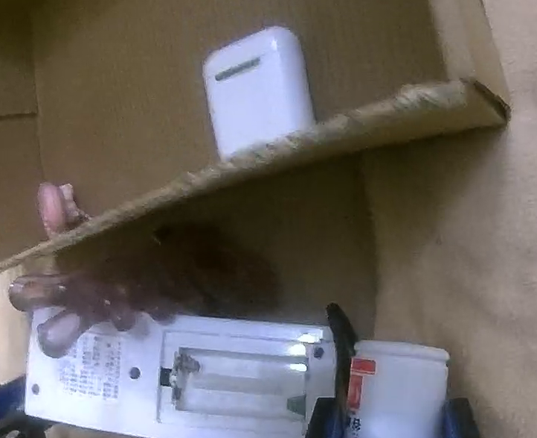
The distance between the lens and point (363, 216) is 15.4 centimeters.
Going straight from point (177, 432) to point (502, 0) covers 19.4 centimeters.
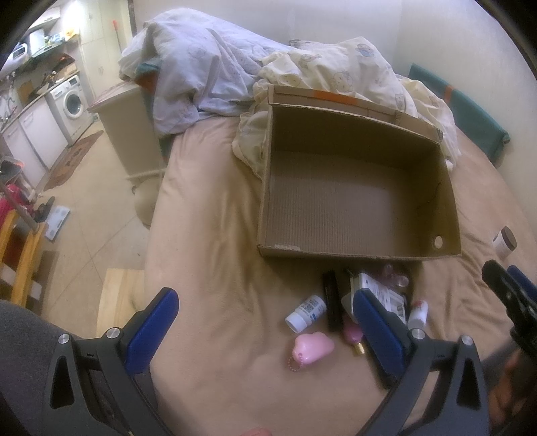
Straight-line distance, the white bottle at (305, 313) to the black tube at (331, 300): 4.4 centimeters.
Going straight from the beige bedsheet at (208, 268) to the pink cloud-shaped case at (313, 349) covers 16.9 centimeters.
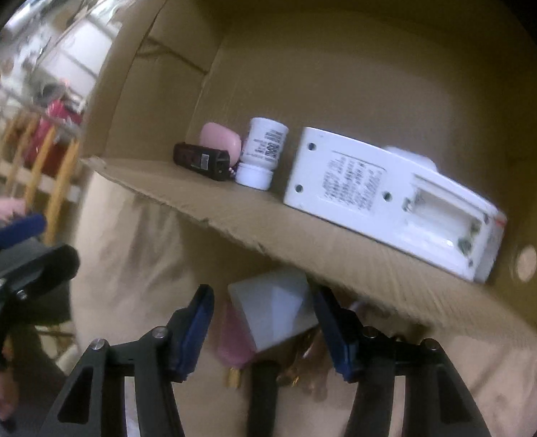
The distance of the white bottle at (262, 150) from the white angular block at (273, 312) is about 9.5 centimeters.
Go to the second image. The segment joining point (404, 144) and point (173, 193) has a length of 40.5 centimeters.
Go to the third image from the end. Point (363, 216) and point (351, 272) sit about 1.9 centimeters from each other.
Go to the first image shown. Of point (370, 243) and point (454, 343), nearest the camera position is point (454, 343).
